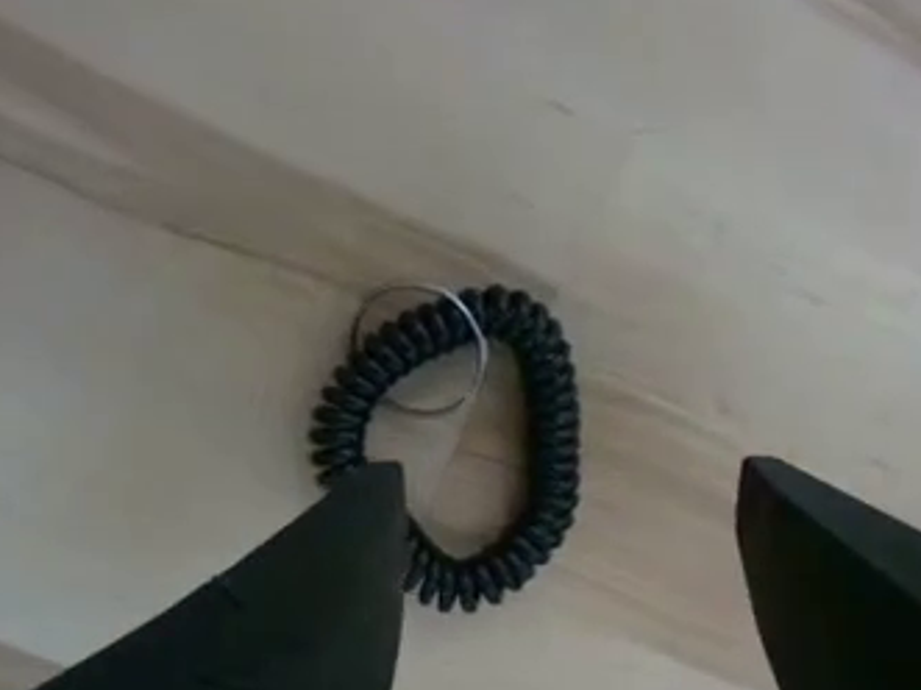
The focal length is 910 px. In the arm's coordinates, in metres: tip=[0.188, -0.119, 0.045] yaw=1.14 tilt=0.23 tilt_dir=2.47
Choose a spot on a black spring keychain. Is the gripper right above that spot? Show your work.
Black spring keychain: pixel (449, 440)
Where the gripper would land: (547, 415)
Offset right in the image ≈ -0.017 m
Offset up in the image ≈ -0.006 m
Image right, in the arm's axes = (cos(yaw), sin(yaw)) = (cos(1.14), sin(1.14)) = (0.418, 0.909)
Image up, in the arm's axes = (-sin(yaw), cos(yaw)) = (-0.909, 0.418)
Move = offset right × image right + offset up × image up = -0.017 × (0.418, 0.909) + (-0.006) × (-0.909, 0.418) = (-0.002, -0.018) m
Target = tip + move = (0.188, -0.119) + (-0.002, -0.018) = (0.186, -0.137) m
Length of the move = √((-0.002)² + (-0.018)²) = 0.018 m
Lined up (within 0.02 m)? 0.018 < 0.02, so yes
